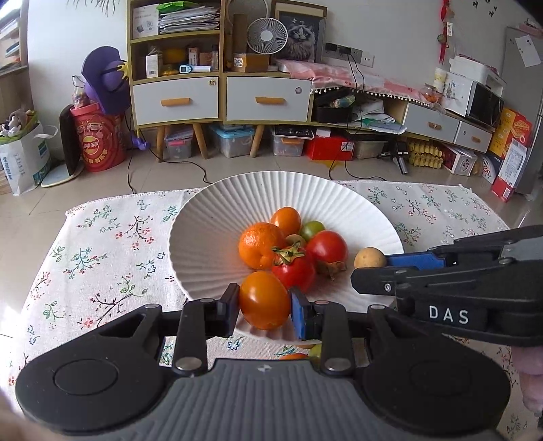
Are the camera and the small orange tomato at pixel (286,220) separated by more than 10 cm? Answer in JSON.
=> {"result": true}
Need the farther of the floral tablecloth at pixel (102,244) and the mandarin at pixel (259,247) from the camera. Answer in JSON.
=> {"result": "floral tablecloth"}
Where along the depth axis is the white ribbed plate at pixel (217,237), counting from the camera in cm? Answer in JSON.
=> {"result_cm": 23.2}
For pixel (78,176) and pixel (297,316), which is farther from the camera? Answer in JSON.
=> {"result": "pixel (78,176)"}
Is the camera more than 10 cm away from the brown kiwi-like fruit at pixel (369,258)? Answer in JSON.
=> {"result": true}
